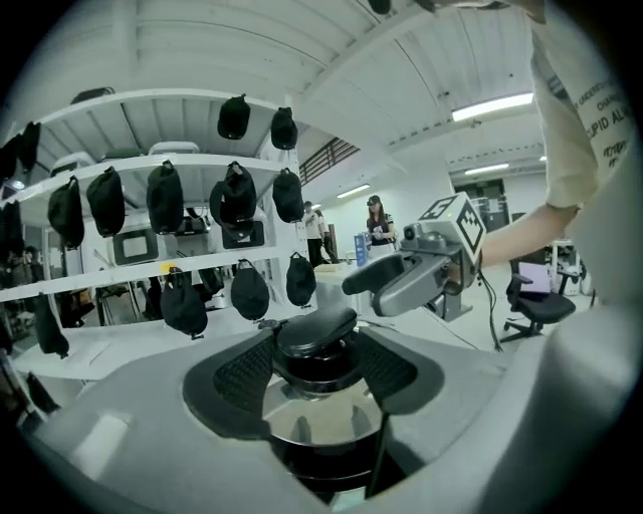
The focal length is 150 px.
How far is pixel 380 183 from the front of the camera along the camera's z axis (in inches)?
157.73

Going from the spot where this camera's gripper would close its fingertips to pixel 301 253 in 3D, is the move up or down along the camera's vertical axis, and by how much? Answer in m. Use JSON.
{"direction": "up", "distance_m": 0.064}

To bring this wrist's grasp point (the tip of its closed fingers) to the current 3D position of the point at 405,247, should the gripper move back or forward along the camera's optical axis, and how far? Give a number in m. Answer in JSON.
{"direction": "forward", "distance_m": 0.095}

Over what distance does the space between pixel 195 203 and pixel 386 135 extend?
3.156 m

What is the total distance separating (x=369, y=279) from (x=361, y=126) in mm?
2947

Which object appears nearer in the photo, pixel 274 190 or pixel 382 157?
pixel 274 190

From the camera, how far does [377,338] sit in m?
0.071

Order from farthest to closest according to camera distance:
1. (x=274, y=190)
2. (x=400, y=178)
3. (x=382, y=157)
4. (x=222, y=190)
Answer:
(x=400, y=178) > (x=382, y=157) > (x=274, y=190) > (x=222, y=190)

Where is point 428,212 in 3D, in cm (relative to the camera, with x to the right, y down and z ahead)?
(16.2, -6.3, 18.7)

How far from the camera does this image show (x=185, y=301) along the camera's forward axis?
0.401 metres

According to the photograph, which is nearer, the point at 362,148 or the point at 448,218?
the point at 448,218

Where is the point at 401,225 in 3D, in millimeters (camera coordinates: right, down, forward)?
(2243, -802, 3681)

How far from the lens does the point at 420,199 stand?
327.9 cm

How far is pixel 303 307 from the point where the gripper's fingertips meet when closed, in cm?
66.9

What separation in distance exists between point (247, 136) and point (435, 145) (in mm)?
3683

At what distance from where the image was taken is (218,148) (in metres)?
0.905

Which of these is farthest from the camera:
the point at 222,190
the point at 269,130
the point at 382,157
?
the point at 382,157

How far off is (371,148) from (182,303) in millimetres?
3189

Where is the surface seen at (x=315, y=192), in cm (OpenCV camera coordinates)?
(-2.2, -226.1, 517.5)

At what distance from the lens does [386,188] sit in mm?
3898

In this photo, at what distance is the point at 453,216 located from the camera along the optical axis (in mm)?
130

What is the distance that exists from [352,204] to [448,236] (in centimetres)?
496.8

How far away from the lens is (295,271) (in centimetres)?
66.2

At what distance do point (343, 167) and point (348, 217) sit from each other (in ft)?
5.347

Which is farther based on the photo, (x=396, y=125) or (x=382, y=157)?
(x=382, y=157)

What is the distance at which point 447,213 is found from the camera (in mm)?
142

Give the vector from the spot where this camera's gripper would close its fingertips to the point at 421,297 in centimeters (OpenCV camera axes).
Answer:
(9.3, -1.3, 1.7)
